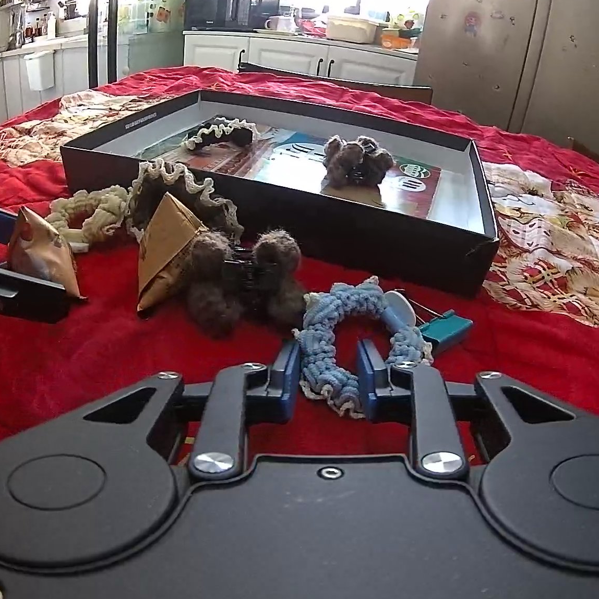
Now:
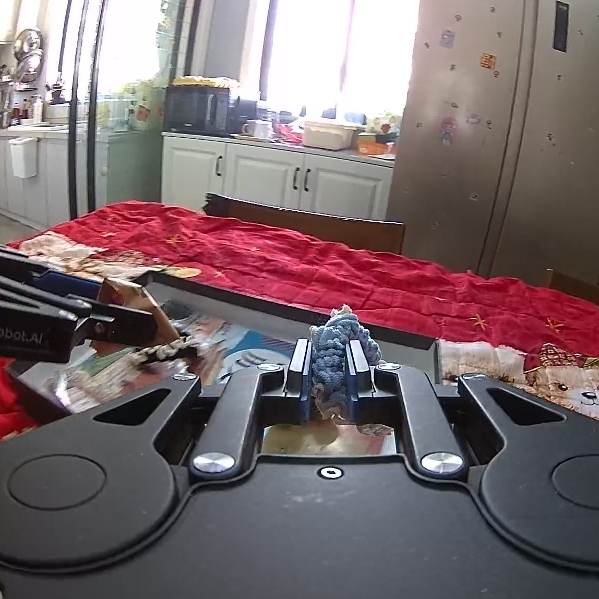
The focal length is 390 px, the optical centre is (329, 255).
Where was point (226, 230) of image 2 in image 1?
[263, 82]
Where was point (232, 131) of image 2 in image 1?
[255, 27]
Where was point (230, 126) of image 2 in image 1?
[252, 22]
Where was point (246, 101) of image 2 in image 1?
[268, 0]
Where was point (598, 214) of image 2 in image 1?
out of view
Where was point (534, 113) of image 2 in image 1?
[556, 14]
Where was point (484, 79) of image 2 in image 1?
out of view
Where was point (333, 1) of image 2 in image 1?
out of view
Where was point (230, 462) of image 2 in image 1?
on the gripper
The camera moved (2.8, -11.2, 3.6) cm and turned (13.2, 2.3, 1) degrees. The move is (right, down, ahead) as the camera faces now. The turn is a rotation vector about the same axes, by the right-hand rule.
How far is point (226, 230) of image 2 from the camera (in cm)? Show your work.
In image 1: (263, 82)
Lens distortion: too large to triangulate
Estimated depth ≈ 66.1 cm
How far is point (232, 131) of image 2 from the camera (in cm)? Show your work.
In image 1: (255, 27)
Lens distortion: too large to triangulate
Estimated depth ≈ 201.6 cm
